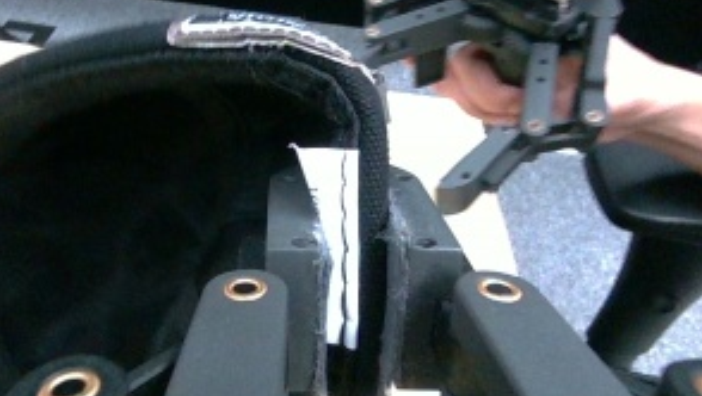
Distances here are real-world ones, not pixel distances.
distance from point [540, 239] to point [664, 196]: 89.8 cm
point [364, 218] z-depth: 9.0 cm
point [605, 48] observed depth: 22.7 cm
point [540, 239]/point [664, 196] farther from lens: Point [540, 239]
front-most of point [610, 94], point [435, 8]: Point [435, 8]
